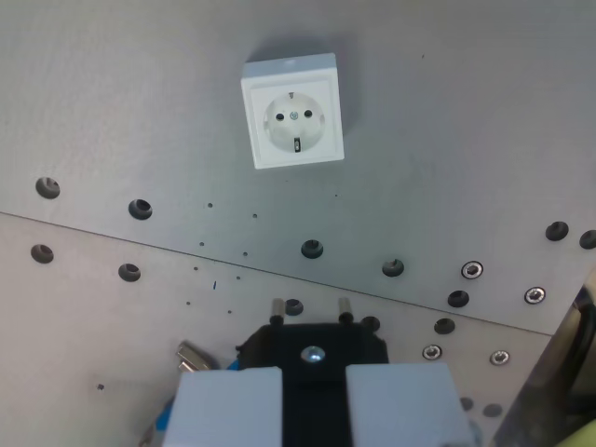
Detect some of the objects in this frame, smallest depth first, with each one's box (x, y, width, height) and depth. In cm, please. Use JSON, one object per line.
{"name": "white power socket", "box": [241, 53, 103, 116], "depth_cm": 36.9}
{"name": "metal screw", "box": [461, 261, 22, 18], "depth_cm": 47.4}
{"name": "metal screw", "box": [524, 287, 22, 18], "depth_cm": 48.6}
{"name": "metal screw", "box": [422, 345, 20, 15], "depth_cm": 51.5}
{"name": "metal screw", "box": [490, 350, 20, 16], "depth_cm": 51.9}

